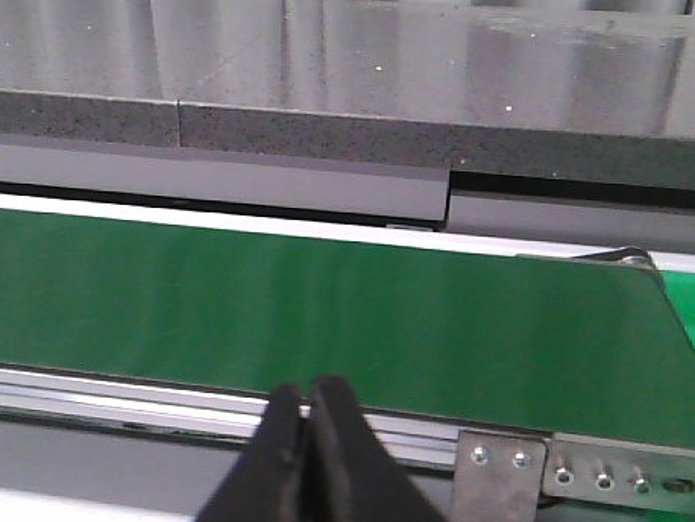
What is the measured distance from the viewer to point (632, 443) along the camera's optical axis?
29.8 centimetres

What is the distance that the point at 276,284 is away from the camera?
393 millimetres

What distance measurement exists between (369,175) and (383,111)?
0.174 ft

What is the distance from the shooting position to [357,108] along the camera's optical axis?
60.2cm

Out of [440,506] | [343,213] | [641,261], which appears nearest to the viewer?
[440,506]

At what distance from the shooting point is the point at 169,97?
0.608 metres

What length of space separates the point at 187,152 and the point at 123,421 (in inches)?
13.35

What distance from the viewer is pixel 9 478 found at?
35.7 cm

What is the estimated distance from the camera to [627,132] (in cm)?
57.2

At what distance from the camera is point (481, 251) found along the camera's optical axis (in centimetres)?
59.9

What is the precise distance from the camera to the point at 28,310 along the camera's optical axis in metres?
0.357

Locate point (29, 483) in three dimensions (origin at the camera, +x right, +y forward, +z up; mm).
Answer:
(-152, 355, -106)

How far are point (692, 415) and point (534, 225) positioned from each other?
321 millimetres

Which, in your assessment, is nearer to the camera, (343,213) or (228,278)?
(228,278)

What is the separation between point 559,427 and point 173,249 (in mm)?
229

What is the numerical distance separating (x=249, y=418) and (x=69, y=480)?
0.364 feet

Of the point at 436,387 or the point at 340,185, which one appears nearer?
the point at 436,387

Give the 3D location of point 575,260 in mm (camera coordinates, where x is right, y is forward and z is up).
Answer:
(130, 437, 1)

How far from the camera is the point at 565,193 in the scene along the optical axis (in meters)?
0.614

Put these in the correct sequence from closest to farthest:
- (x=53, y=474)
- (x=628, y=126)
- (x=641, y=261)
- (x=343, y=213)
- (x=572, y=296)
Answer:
(x=53, y=474), (x=572, y=296), (x=641, y=261), (x=628, y=126), (x=343, y=213)

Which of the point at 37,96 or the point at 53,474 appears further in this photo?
the point at 37,96

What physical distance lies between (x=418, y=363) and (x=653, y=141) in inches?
12.81

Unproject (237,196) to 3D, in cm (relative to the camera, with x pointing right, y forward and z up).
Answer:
(-9.5, 63.7, 5.6)
